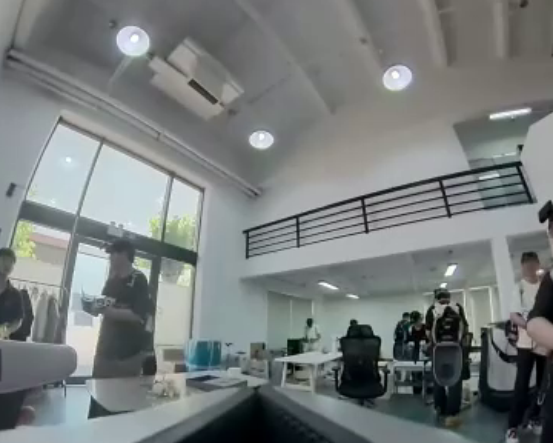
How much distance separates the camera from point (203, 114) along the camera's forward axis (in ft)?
14.228

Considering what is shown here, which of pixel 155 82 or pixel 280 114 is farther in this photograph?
pixel 280 114

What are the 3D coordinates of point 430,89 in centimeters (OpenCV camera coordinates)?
(327.6, -295.0, 439.5)

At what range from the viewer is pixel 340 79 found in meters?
4.797

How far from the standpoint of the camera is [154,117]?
14.125 ft

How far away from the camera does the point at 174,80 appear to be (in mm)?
3578

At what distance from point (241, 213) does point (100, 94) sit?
409.7 cm

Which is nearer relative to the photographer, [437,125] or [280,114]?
[437,125]

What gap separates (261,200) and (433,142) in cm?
412.6

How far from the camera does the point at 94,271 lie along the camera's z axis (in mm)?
3052

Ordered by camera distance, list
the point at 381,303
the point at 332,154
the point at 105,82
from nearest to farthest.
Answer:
the point at 105,82
the point at 332,154
the point at 381,303

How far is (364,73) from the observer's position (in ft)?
15.137

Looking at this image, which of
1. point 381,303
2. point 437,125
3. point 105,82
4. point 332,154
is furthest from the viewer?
point 381,303

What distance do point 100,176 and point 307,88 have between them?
4411mm

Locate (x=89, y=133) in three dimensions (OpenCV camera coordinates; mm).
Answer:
(-3316, -1785, 3515)

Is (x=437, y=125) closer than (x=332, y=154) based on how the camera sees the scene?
Yes

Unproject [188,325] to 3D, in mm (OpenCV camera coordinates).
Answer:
(-1817, 2077, 4194)

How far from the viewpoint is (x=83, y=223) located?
10.131 feet

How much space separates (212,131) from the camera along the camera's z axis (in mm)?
5706

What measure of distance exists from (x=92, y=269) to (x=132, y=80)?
12.180 ft

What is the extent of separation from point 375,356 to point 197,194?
4963mm

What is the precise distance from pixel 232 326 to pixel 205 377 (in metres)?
3.813

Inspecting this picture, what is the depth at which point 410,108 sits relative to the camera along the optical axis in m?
4.576
